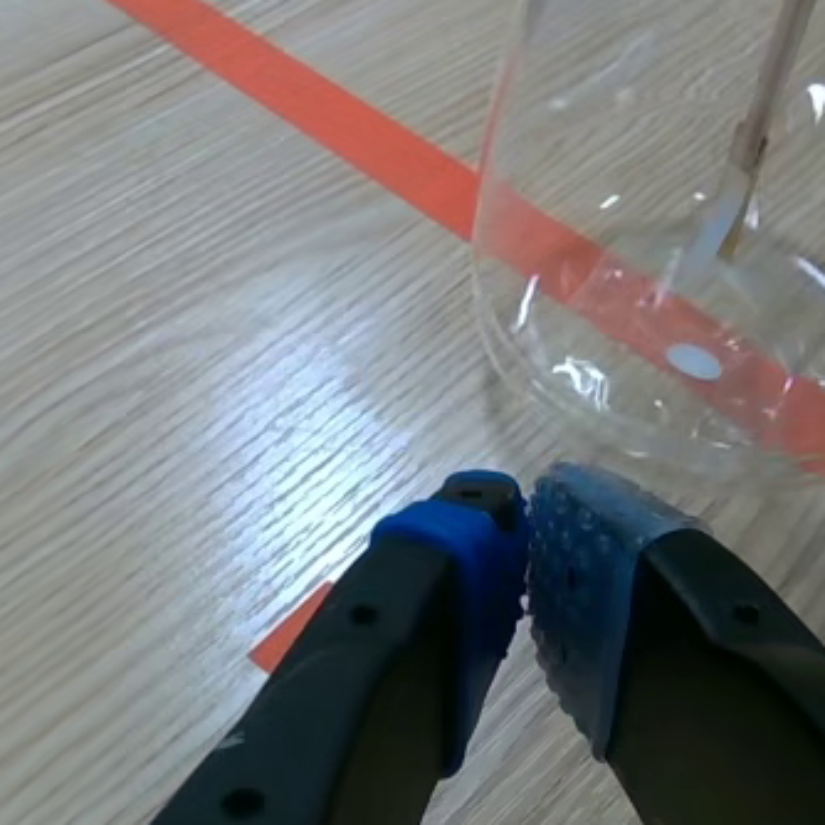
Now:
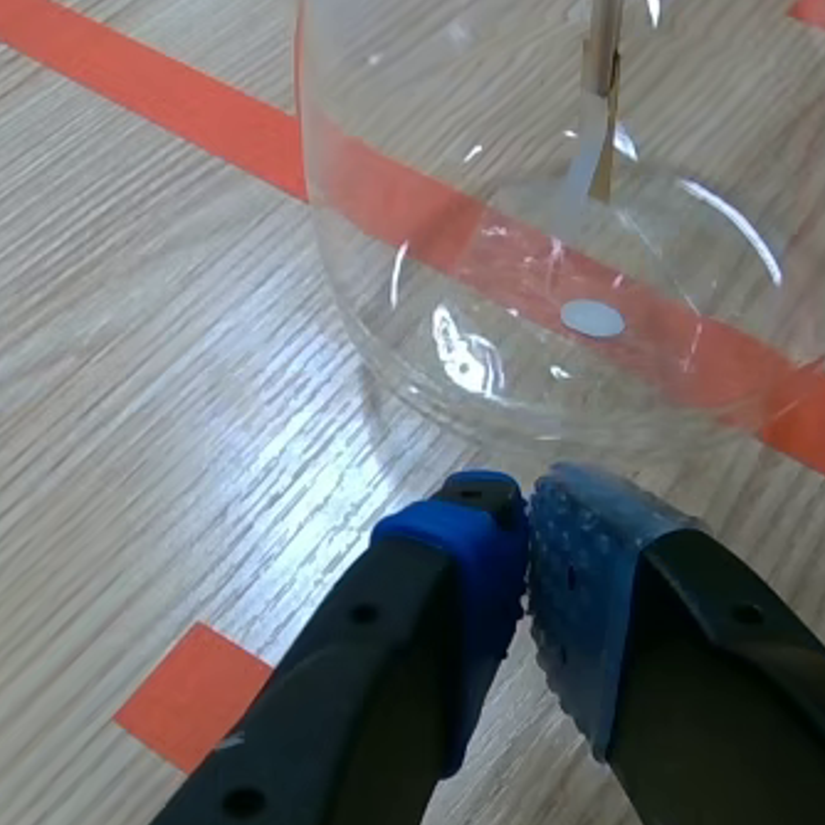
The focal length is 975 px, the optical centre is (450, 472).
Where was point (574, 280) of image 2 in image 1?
[680, 325]
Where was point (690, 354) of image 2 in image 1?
[780, 404]
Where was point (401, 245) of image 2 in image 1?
[534, 273]
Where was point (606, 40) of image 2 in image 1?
[759, 125]
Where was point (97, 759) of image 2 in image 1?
[233, 688]
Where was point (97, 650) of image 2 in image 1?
[236, 594]
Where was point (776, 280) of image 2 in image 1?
out of view
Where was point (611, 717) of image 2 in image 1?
on the gripper
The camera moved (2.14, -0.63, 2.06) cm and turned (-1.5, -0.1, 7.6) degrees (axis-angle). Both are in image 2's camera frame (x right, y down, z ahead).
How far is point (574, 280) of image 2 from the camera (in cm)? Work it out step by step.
Same point in image 1: (680, 325)
Lens distortion: small
Without the rotation = (680, 325) rotated by (1.5, 0.1, -7.6) degrees = (660, 269)
Parallax in x = 660 − 574 = 86 px
Pixels from centre = 660 − 450 = 210 px
Depth = (focal length × move right − pixels from centre × move ahead) / parallax = (975 × 2.14 − 210 × 2.06) / 86 = (2086.5 − 432.6) / 86 = 1653.9 / 86 = 19.2 cm
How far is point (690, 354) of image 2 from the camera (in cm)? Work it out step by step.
Same point in image 1: (780, 404)
Lens distortion: small
Without the rotation = (780, 404) rotated by (1.5, 0.1, -7.6) degrees = (769, 335)
Parallax in x = 769 − 690 = 79 px
Pixels from centre = 769 − 450 = 319 px
Depth = (focal length × move right − pixels from centre × move ahead) / parallax = (975 × 2.14 − 319 × 2.06) / 79 = (2086.5 − 657.14) / 79 = 1429.36 / 79 = 18.1 cm
